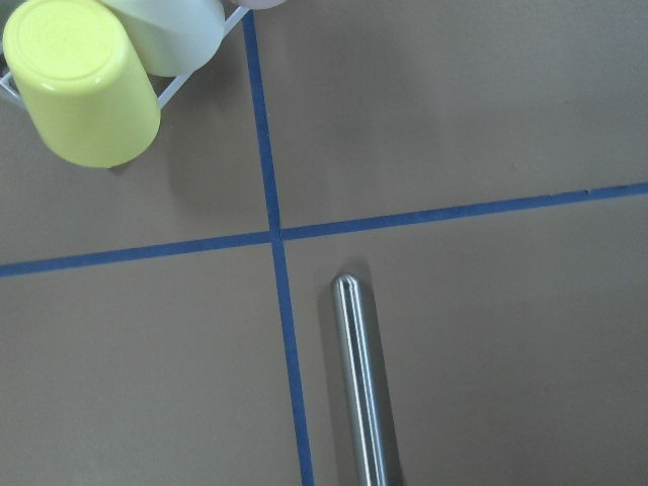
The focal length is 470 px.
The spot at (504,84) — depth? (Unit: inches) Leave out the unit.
15.6
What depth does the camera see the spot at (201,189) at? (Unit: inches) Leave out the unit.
15.1
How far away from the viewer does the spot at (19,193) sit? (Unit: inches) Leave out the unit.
14.8
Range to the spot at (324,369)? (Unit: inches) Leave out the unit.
15.1
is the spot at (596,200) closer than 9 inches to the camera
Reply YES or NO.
NO.
